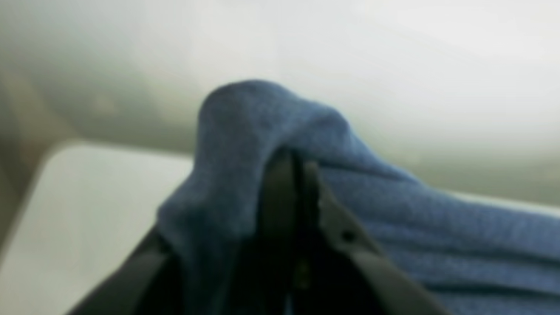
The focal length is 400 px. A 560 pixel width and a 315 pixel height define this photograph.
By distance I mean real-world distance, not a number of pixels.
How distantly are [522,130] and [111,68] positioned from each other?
0.620m

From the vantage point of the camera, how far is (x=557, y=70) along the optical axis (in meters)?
0.548

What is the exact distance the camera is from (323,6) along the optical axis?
51.8 cm

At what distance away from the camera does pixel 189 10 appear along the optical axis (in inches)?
21.04

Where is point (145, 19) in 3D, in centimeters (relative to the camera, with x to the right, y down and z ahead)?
(-18.0, -18.2, 54.7)

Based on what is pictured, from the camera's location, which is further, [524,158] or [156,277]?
[524,158]

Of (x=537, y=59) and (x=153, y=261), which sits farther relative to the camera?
(x=537, y=59)

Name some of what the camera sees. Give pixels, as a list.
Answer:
- T-shirt (485, 260)

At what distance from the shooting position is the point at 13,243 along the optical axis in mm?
480

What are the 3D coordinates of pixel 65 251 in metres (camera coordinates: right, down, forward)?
(-0.271, 0.119, 0.486)

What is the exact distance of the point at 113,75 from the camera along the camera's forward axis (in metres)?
0.613

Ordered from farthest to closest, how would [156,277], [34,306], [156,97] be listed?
1. [156,97]
2. [34,306]
3. [156,277]

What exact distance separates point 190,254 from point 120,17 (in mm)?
538

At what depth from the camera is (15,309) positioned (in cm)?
43.1

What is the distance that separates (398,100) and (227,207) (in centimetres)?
54.5

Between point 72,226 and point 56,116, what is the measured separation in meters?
0.259

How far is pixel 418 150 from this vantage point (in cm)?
66.4

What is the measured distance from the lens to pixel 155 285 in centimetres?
7.5
